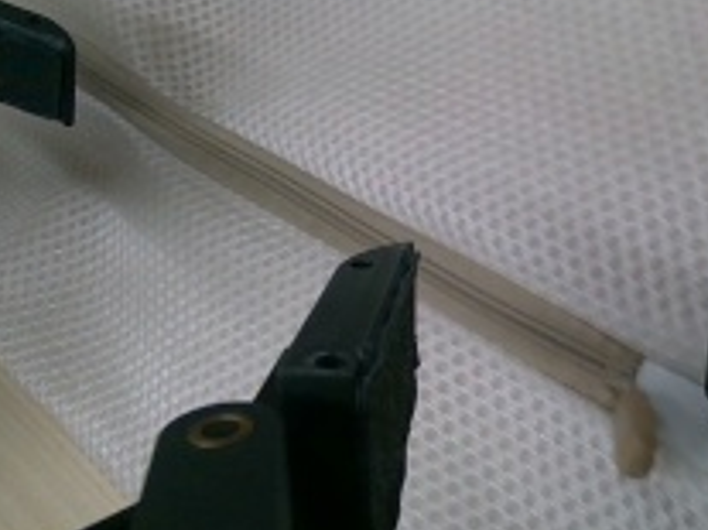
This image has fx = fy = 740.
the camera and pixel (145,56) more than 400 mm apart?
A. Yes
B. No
B
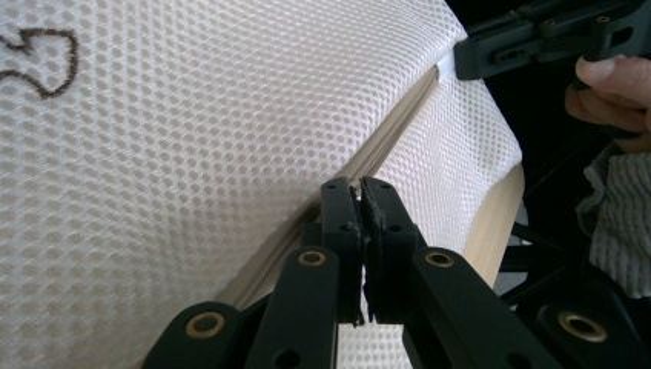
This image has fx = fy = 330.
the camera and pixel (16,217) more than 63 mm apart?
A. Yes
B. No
A
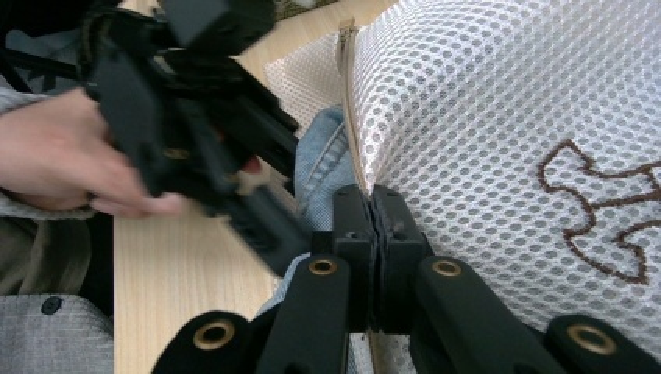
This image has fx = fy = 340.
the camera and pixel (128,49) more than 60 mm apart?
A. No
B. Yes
B
